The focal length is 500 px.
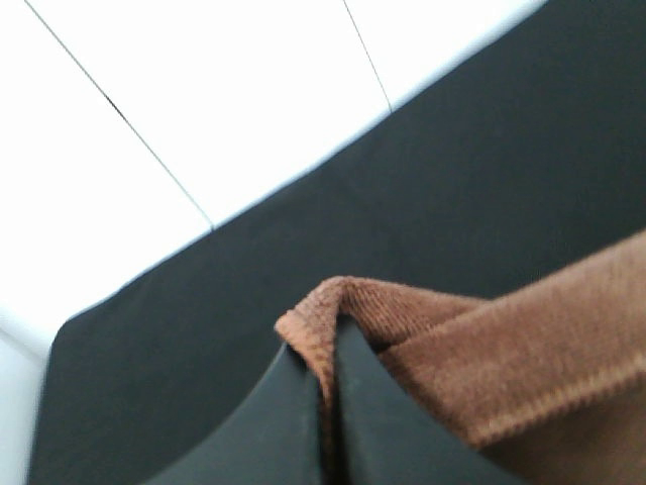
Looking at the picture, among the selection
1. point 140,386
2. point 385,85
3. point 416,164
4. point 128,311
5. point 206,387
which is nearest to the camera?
point 206,387

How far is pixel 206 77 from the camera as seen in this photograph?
814 mm

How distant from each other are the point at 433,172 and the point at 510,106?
16.2 centimetres

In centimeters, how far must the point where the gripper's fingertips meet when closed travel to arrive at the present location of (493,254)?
49.8

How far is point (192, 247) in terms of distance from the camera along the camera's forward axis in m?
0.91

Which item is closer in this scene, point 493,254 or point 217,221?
point 493,254

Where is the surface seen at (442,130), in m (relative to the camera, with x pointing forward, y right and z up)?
(0.801, 0.195, 0.143)

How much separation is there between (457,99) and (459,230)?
31.4cm

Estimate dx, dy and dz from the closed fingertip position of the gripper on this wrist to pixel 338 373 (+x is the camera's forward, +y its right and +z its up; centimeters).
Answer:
(-3.0, 0.3, 0.4)

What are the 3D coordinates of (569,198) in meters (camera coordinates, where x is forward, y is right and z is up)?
(0.585, 0.289, 0.025)

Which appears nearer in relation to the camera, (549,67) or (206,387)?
(206,387)

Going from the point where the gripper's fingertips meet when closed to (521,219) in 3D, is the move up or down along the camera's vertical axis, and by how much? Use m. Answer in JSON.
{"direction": "up", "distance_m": 0.032}

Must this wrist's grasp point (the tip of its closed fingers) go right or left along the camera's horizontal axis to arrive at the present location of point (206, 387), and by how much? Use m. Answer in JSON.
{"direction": "left", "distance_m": 0.145}

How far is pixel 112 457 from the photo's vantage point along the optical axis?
620 millimetres

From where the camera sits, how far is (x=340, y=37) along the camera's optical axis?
2.823 feet

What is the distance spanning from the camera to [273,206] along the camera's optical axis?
2.879 feet

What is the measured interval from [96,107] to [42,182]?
152mm

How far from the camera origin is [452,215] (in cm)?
65.2

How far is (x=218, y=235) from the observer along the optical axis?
0.89 m

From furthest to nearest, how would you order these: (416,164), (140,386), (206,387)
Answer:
(416,164), (140,386), (206,387)

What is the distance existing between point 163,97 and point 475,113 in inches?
19.69

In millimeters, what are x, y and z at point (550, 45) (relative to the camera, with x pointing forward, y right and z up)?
(833, 380, 288)

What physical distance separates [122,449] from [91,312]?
34.4cm

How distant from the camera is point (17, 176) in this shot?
78.8 cm

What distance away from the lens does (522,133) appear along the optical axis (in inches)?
27.76

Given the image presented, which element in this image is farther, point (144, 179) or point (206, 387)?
point (144, 179)

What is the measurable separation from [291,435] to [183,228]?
89.0 cm
